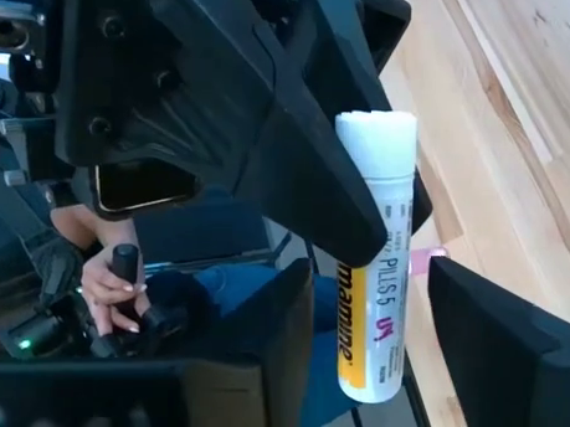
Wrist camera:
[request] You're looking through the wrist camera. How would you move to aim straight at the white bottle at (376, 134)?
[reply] 0.2 cm to the left, 3.9 cm up.
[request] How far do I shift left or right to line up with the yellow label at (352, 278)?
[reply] 0.7 cm to the left.
